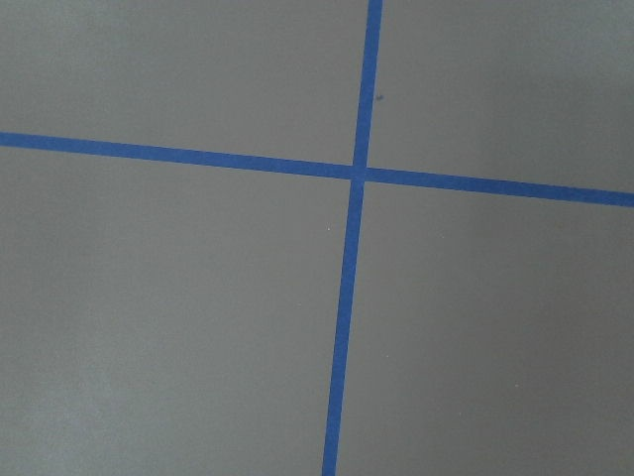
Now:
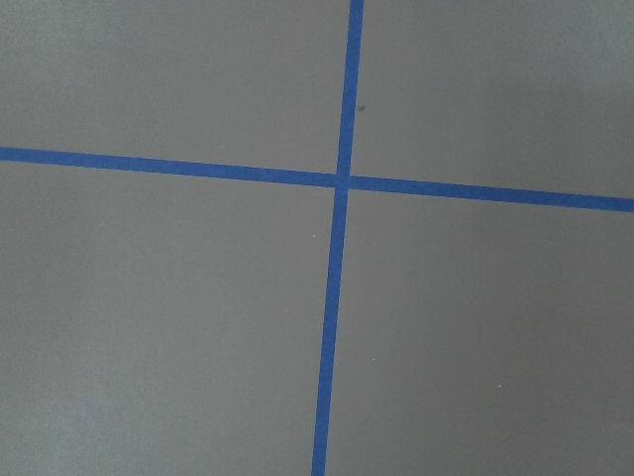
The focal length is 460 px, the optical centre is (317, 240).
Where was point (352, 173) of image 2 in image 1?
[368, 164]
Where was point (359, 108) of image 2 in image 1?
[376, 98]
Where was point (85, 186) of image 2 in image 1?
[94, 175]
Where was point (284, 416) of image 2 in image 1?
[295, 413]
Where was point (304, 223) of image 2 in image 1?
[318, 216]
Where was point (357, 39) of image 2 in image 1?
[376, 26]
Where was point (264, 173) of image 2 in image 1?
[277, 163]
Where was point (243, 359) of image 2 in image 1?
[253, 354]
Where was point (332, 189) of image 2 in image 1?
[348, 181]
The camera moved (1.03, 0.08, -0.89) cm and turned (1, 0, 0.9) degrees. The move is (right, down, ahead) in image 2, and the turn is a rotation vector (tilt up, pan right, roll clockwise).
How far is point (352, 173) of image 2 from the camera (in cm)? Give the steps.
In image 1: (368, 164)
Lens distortion: small
Corrected for the turn = (368, 164) rotated by (-1, 0, -0.9) degrees = (367, 171)
Disparity in x = 367 − 352 = 15 px
Pixels from centre = 367 − 317 = 50 px
Depth = (focal length × move right − pixels from centre × move ahead) / disparity = (460 × 1.03 − 50 × (-0.89)) / 15 = (473.8 − (-44.5)) / 15 = 518.3 / 15 = 34.6 cm
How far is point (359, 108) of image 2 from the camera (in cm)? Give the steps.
In image 1: (376, 98)
Lens distortion: small
Corrected for the turn = (376, 98) rotated by (-1, 0, -0.9) degrees = (374, 106)
Disparity in x = 374 − 359 = 15 px
Pixels from centre = 374 − 317 = 57 px
Depth = (focal length × move right − pixels from centre × move ahead) / disparity = (460 × 1.03 − 57 × (-0.89)) / 15 = (473.8 − (-50.73)) / 15 = 524.53 / 15 = 35.0 cm
